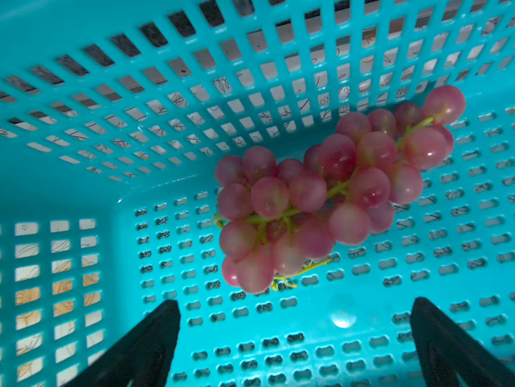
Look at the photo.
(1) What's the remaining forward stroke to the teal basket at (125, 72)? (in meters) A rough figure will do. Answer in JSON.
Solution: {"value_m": 0.04}
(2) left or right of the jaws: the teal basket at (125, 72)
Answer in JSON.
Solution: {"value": "left"}
